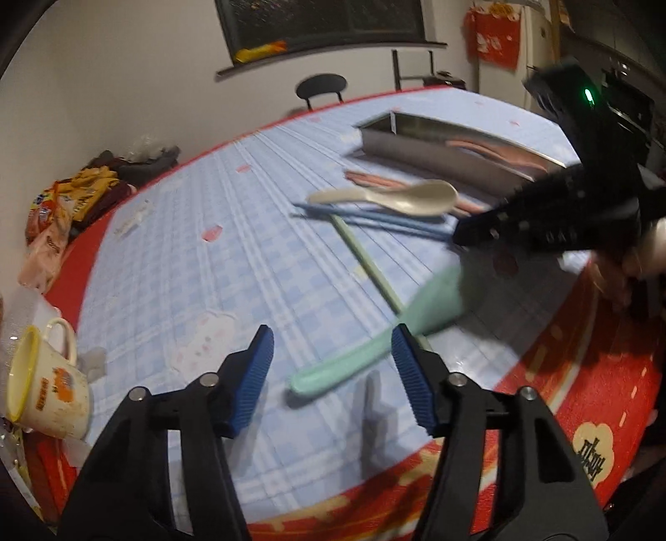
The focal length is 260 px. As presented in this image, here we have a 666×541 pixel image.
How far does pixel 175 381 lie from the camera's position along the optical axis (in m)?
0.151

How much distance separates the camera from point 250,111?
1.057 metres

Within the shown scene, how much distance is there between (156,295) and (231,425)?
21.6 cm

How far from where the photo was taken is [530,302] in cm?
14.7

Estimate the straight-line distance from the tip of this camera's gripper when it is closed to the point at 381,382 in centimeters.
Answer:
4.3

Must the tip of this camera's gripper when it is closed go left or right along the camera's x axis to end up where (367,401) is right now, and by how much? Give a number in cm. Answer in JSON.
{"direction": "right", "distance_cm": 2.0}

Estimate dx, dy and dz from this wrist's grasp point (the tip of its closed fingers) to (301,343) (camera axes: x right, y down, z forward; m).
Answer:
(-0.021, 0.015, 0.031)

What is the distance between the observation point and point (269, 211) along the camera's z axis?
0.271 meters

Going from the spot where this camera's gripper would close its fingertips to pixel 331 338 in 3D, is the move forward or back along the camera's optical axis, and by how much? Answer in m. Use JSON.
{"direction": "forward", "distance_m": 0.031}

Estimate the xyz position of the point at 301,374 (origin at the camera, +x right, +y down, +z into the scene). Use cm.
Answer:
(-1.7, 5.9, 13.3)

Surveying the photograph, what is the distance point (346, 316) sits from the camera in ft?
0.559

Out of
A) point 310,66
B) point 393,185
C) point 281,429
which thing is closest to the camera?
point 281,429

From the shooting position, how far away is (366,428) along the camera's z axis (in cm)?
12.0

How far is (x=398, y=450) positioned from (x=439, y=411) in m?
0.073

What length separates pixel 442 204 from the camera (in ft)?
0.696

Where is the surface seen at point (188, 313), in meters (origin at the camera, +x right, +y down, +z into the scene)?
(-0.124, 0.040, 0.193)

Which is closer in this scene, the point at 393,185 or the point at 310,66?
the point at 393,185

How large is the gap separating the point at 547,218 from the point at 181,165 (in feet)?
2.052

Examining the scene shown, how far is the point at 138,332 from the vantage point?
0.186 metres

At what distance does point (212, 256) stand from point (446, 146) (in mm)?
269

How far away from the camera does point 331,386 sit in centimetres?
13.9

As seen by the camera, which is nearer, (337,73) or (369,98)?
(369,98)

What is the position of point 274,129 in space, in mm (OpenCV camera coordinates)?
(-128, -300, 492)

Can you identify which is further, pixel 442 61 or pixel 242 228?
pixel 442 61

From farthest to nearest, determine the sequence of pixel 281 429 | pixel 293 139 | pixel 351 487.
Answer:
pixel 293 139
pixel 281 429
pixel 351 487

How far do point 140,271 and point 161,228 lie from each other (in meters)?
0.081

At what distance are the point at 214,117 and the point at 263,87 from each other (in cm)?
28.2
